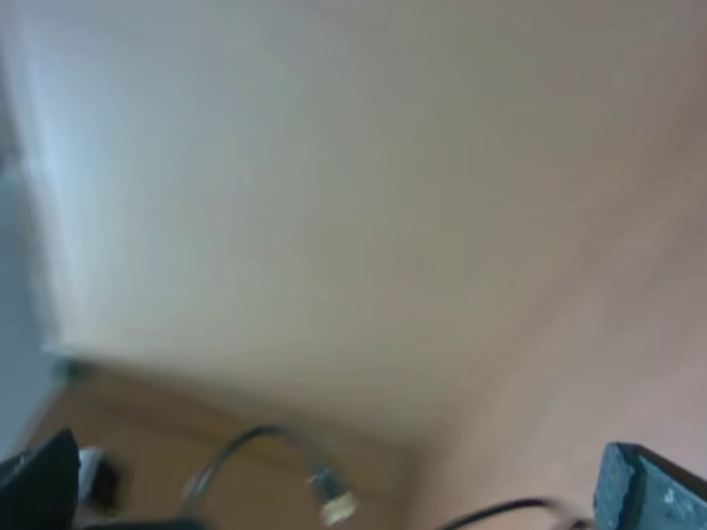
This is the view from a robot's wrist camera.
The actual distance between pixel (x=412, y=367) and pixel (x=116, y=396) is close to 67 cm.
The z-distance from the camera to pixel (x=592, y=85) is 57 cm.
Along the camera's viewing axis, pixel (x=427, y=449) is 102 cm out.
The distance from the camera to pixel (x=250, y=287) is 93 cm.
